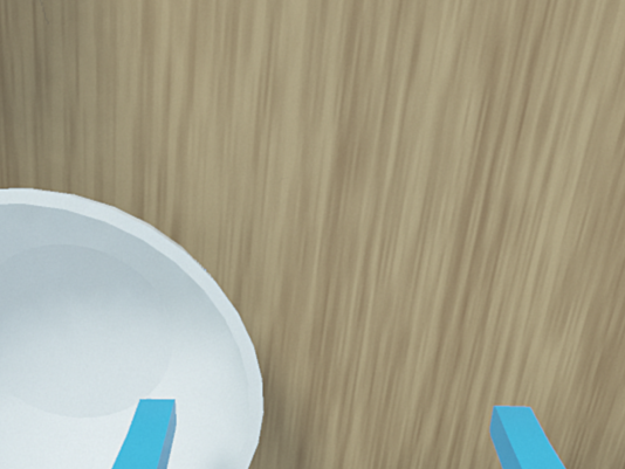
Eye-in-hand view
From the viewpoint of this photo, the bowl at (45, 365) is 183 millimeters away.
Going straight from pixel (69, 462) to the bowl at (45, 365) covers 27 millimeters.
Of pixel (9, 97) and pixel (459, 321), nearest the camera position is pixel (9, 97).
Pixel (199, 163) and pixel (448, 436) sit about 103 millimeters from each other.
